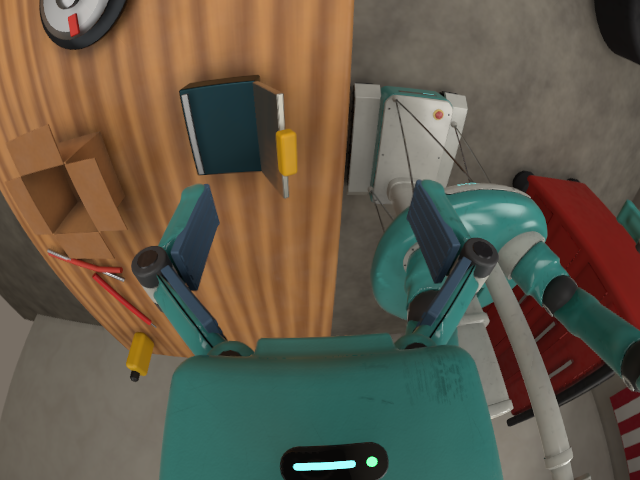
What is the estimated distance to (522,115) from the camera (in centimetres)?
117.0

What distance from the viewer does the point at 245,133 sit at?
34.1 centimetres

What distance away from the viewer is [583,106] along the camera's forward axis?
3.498 feet

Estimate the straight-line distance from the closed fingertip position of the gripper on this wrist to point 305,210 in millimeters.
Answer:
359

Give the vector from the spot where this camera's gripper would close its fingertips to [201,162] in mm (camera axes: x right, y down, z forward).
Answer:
(-160, -87, 225)

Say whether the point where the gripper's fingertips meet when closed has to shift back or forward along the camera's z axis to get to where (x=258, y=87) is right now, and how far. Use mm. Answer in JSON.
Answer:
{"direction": "forward", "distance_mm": 147}

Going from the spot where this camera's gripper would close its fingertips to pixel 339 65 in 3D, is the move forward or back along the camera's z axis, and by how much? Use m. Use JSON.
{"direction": "forward", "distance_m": 0.189}

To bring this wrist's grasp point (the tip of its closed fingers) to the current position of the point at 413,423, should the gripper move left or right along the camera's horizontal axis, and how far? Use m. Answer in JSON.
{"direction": "right", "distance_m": 0.021}

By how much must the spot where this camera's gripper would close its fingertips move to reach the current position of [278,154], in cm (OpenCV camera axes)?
(-4.0, -7.0, 15.2)

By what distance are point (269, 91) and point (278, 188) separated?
0.390 feet

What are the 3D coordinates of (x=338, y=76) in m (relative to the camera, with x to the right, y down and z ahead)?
(0.024, -0.216, 0.335)

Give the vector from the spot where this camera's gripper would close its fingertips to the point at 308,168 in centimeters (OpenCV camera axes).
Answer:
(-1.5, -9.2, 29.9)

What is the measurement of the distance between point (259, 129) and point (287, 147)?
79 mm

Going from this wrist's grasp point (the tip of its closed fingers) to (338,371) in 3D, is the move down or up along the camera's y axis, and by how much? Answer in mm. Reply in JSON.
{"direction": "down", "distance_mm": 46}

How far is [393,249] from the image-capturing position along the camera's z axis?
0.643 metres

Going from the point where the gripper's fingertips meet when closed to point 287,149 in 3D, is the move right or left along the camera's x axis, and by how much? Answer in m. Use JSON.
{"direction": "left", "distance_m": 0.030}

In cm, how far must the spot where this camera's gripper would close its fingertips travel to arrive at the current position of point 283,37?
28.6

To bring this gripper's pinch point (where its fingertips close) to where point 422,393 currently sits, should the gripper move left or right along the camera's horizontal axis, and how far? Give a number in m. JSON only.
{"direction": "right", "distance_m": 0.023}

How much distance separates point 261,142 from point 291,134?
8.3 centimetres

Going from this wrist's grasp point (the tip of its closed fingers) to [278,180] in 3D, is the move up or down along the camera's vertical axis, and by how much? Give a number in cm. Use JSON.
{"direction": "up", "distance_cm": 5.1}
